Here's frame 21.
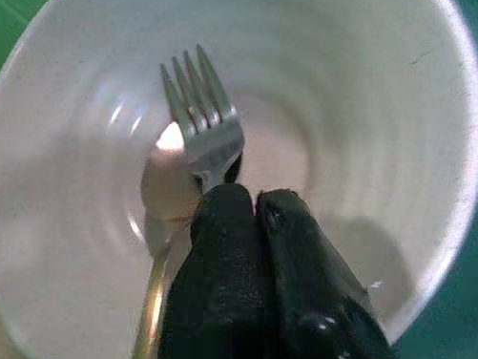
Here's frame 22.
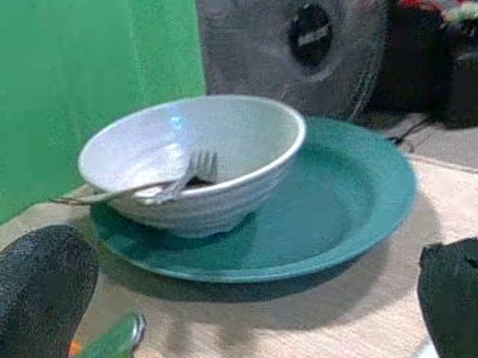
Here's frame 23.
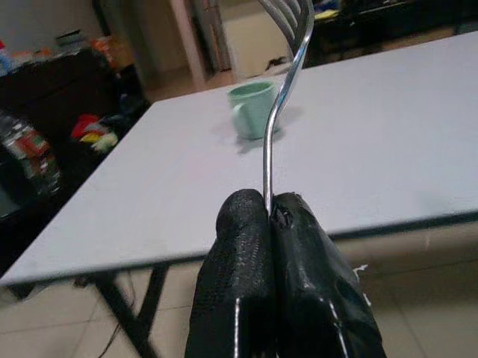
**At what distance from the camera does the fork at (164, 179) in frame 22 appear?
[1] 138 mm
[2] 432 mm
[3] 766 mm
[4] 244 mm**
2

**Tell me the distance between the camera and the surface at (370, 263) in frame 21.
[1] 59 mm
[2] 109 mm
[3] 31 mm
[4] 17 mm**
2

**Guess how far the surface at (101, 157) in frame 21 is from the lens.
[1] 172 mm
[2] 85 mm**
1

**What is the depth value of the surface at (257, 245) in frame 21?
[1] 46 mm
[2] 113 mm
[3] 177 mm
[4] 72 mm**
4

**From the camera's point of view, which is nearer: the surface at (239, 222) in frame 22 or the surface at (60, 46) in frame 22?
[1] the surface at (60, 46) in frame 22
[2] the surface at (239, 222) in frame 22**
2

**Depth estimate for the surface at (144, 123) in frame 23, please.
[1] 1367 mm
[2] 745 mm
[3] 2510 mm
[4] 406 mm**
2

